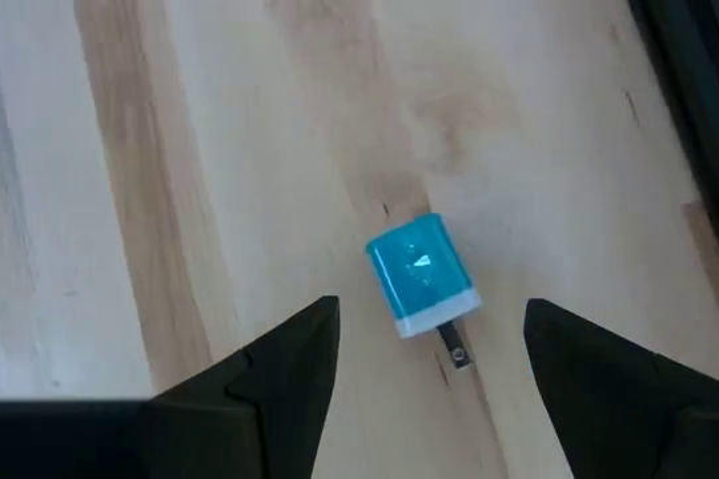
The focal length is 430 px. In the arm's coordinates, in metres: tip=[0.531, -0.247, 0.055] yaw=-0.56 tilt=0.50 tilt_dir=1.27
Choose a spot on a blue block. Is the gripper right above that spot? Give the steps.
Blue block: at (429, 292)
Spot straight below the gripper: (439, 312)
Gap right in the picture ~ -0.004 m
Gap up in the picture ~ 0.006 m
Picture right, in the arm's axes = (cos(yaw), sin(yaw)) = (cos(-0.56), sin(-0.56)) = (0.847, -0.531)
Picture up, in the arm's axes = (-sin(yaw), cos(yaw)) = (0.531, 0.847)
Move = gap right * picture right + gap up * picture up = -0.004 * (0.847, -0.531) + 0.006 * (0.531, 0.847) = (0.000, 0.007) m
New position = tip + move = (0.531, -0.247) + (0.000, 0.007) = (0.531, -0.240) m
Length of the move = sqrt(0.000**2 + 0.007**2) = 0.007 m
Lined up (within 0.02 m)? 0.007 < 0.02, so yes
